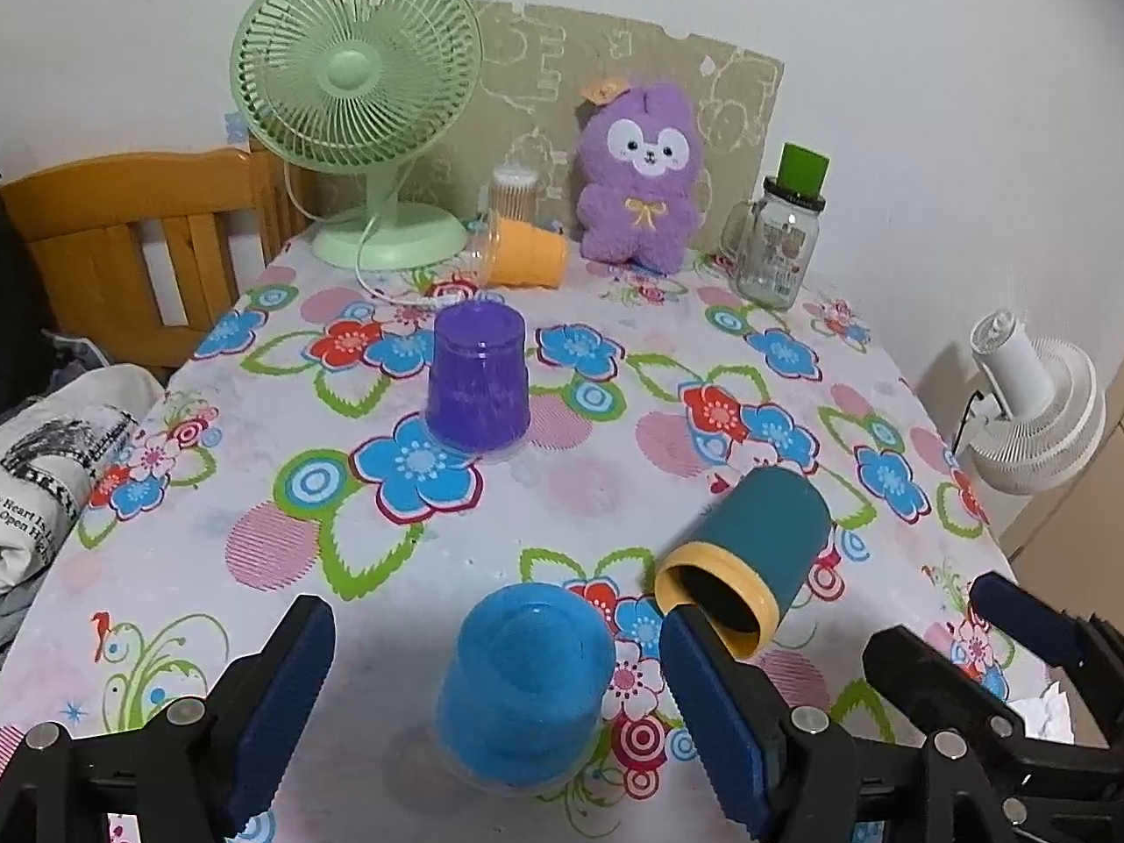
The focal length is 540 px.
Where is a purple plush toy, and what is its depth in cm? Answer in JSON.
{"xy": [642, 175], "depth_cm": 50.0}
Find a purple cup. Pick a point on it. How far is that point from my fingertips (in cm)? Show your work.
Where the fingertips would meet: pixel (490, 600), depth ≈ 13.1 cm
Purple cup: pixel (480, 390), depth ≈ 31.0 cm
Forward = object depth - fingertip depth = 31.0 - 13.1 = 17.9 cm
Right of the fingertips ≈ -0.7 cm
Down from the fingertips ≈ -7.5 cm
Straight-line distance = sqrt(forward^2 + right^2 + down^2) = sqrt(17.9^2 + (-0.7)^2 + (-7.5)^2) = 19.4 cm
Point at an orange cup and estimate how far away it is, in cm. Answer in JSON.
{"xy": [523, 254], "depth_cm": 47.0}
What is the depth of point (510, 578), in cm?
28.2
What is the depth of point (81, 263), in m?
0.65
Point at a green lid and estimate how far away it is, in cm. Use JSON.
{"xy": [803, 169], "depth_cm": 42.9}
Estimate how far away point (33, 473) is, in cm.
38.4
